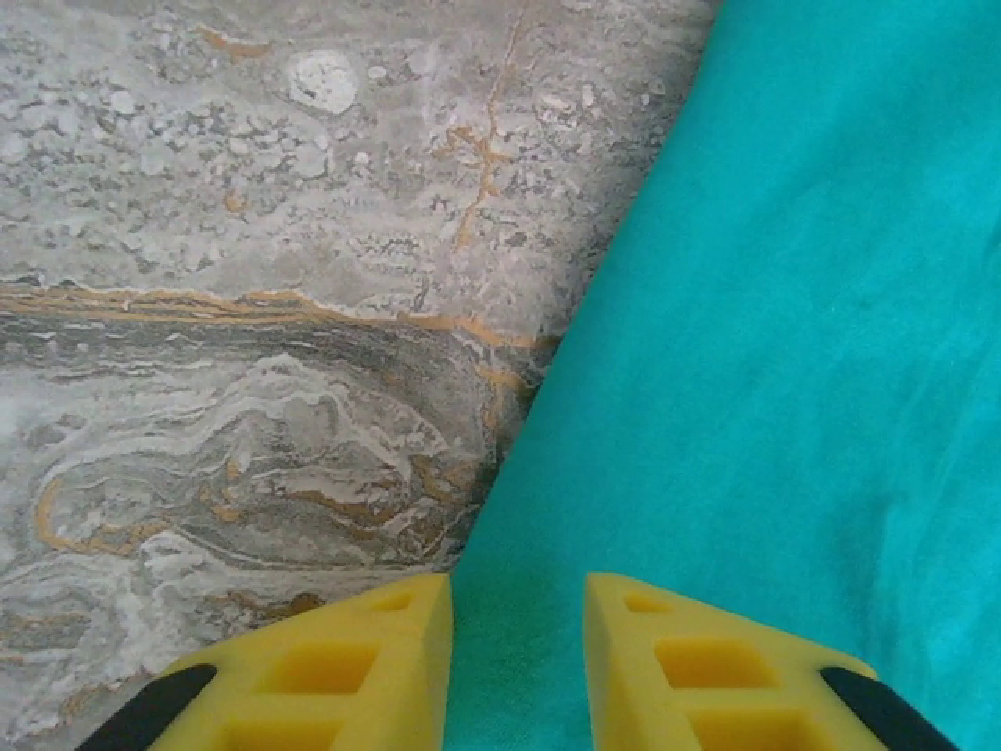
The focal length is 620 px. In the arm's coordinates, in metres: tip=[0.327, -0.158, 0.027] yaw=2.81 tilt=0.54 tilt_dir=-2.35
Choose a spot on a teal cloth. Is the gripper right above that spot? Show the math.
Teal cloth: pixel (759, 437)
Where the gripper would land: (507, 595)
Gap right in the image ≈ 0.047 m
Gap up in the image ≈ 0.024 m
Image right, in the arm's axes = (cos(yaw), sin(yaw)) = (cos(2.81), sin(2.81)) = (-0.946, 0.326)
Image up, in the arm's axes = (-sin(yaw), cos(yaw)) = (-0.326, -0.946)
Move = gap right * image right + gap up * image up = 0.047 * (-0.946, 0.326) + 0.024 * (-0.326, -0.946) = (-0.052, -0.007) m
Target = tip + move = (0.327, -0.158) + (-0.052, -0.007) = (0.275, -0.165) m
Distance to move = sqrt((-0.052)^2 + (-0.007)^2) = 0.052 m
Lined up (within 0.02 m)? 0.052 >= 0.02, so no
